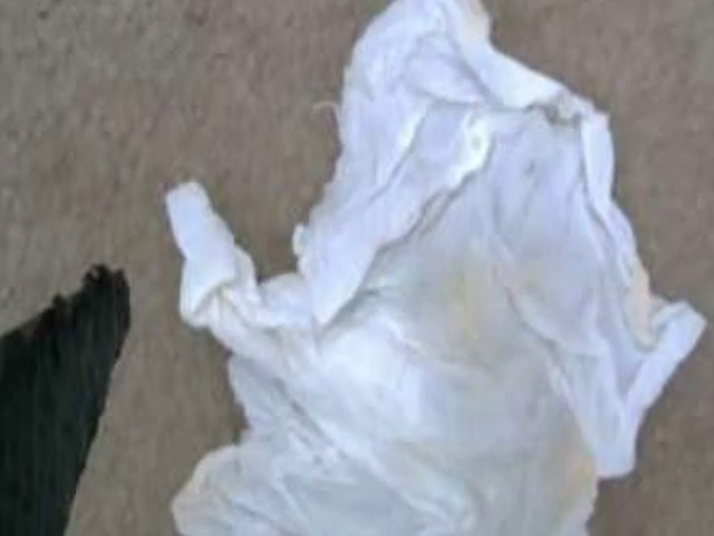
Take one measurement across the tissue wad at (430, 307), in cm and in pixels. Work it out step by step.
Physical size ~ 11.8 cm
Opposite edges: (169, 194), (653, 404)
Size in the image = sqrt((653 - 169)**2 + (404 - 194)**2) = 528 px
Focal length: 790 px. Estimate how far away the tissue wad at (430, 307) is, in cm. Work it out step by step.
Distance = focal length * physical size / size in the image = 790 * 11.8 / 528 = 17.7 cm
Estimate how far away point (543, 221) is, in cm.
18.3
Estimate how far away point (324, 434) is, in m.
0.170
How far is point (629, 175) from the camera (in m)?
0.193
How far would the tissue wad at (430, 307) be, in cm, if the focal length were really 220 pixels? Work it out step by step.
Distance = focal length * physical size / size in the image = 220 * 11.8 / 528 = 4.9 cm
